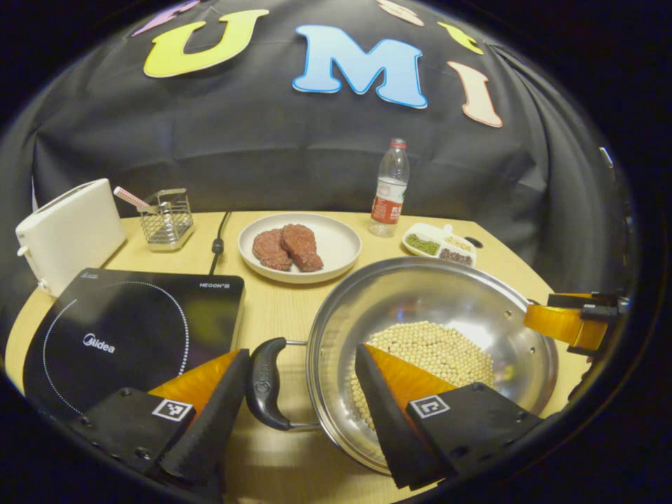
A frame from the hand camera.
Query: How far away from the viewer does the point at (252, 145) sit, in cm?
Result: 45.3 cm
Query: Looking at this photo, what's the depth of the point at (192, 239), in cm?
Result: 40.0 cm
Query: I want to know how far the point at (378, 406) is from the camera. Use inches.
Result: 3.4 in
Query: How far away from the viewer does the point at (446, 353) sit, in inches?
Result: 8.5 in
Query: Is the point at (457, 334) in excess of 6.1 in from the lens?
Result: Yes
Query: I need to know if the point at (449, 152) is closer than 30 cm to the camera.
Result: No
